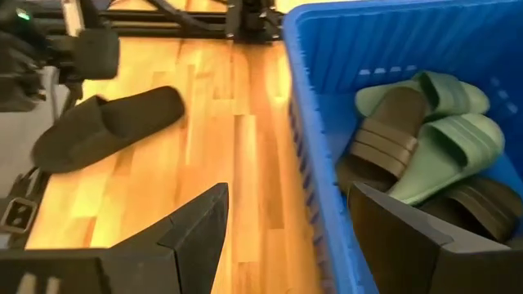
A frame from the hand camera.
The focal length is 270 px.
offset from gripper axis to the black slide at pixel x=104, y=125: Left: 28.7 cm and down: 6.6 cm.
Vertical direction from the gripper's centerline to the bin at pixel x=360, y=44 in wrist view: Up.
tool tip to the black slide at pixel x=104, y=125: 44.9 cm.
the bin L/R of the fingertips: Right.
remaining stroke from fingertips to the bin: 40.1 cm.
